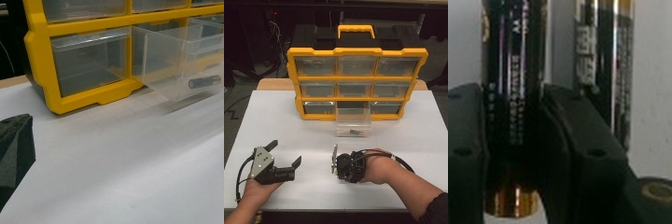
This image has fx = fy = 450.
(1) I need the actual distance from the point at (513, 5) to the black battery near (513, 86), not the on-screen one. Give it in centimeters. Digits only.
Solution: 1.6
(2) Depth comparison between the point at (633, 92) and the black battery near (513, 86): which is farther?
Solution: point at (633, 92)
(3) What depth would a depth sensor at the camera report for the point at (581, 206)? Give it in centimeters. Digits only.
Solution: 7.7
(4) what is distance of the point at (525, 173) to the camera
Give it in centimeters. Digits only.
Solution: 9.3
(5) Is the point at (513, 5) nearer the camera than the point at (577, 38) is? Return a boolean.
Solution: True
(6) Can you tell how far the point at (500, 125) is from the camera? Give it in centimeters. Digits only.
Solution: 9.1
